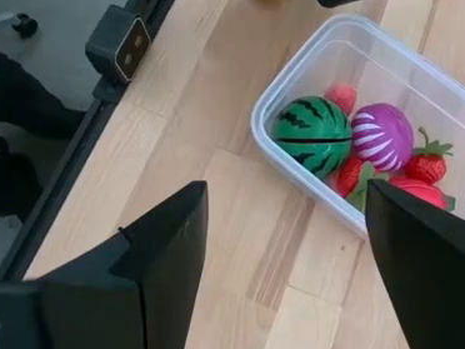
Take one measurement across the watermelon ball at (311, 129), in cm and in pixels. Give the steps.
True span ≈ 5.6 cm
Endpoints: (286, 107), (345, 159)
Span in pixels = √((345 − 286)² + (159 − 107)²) = 79 px
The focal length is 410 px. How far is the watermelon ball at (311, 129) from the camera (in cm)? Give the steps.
Depth = focal length × true span / span in pixels = 410 × 5.6 / 79 = 29.1 cm
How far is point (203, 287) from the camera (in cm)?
29.9
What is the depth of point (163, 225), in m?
0.08
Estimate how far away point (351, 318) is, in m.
0.30
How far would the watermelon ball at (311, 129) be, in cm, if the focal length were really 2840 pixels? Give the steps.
Depth = focal length × true span / span in pixels = 2840 × 5.6 / 79 = 201.3 cm
